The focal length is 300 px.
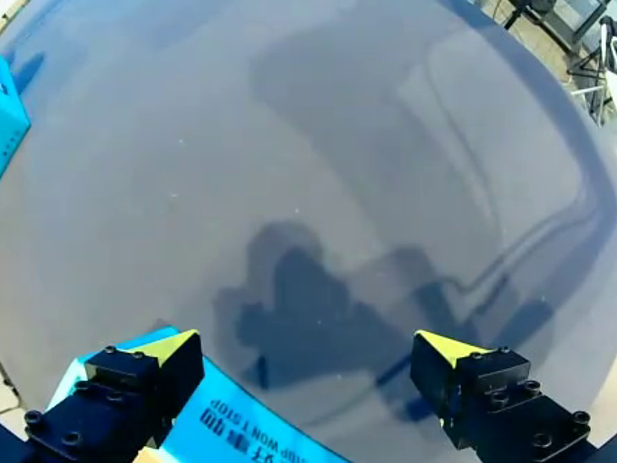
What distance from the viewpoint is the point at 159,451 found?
0.384 feet

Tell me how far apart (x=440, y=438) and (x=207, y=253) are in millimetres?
328

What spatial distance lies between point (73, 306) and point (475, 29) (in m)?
0.674

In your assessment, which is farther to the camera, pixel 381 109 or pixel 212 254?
pixel 381 109

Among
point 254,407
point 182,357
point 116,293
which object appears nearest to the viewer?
point 182,357

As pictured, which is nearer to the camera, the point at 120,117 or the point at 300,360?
the point at 300,360

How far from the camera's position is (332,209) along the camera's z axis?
28.1cm

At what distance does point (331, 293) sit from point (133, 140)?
0.279 m

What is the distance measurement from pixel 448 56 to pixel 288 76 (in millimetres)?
219

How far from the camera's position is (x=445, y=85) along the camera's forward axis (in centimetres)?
30.4

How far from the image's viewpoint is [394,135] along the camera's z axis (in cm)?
29.3

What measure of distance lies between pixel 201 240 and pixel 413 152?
0.771ft

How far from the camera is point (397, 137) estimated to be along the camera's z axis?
0.961ft

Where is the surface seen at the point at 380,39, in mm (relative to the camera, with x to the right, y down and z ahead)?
(92, -245, 312)

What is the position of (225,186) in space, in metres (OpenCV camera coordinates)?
(-0.082, -0.045, 0.283)

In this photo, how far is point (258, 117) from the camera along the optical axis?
0.962ft

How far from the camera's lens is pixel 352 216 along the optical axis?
281 mm

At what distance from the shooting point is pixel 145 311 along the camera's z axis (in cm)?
26.4

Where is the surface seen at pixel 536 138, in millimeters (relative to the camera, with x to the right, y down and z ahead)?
(312, -124, 299)

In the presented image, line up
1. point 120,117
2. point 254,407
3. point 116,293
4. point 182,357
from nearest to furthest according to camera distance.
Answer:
1. point 182,357
2. point 254,407
3. point 116,293
4. point 120,117

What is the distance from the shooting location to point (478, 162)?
291 millimetres

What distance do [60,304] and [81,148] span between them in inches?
7.88

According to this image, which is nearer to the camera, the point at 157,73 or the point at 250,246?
the point at 250,246
